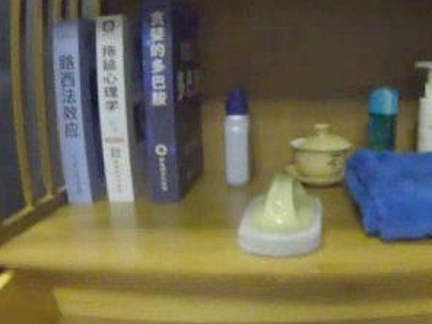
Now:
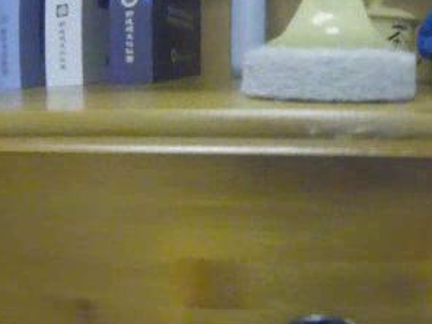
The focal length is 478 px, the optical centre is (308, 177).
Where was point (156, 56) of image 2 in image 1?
[180, 184]
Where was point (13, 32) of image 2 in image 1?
[83, 166]
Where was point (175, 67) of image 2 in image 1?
[190, 182]
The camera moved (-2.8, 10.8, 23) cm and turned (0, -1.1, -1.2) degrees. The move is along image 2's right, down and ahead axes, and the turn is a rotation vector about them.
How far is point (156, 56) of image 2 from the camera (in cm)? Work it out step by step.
Same point in image 1: (180, 184)
Lens distortion: too large to triangulate
Depth by eye: about 33.8 cm
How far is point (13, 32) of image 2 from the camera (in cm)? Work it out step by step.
Same point in image 1: (83, 166)
Lens distortion: too large to triangulate
Depth by eye: about 31.0 cm
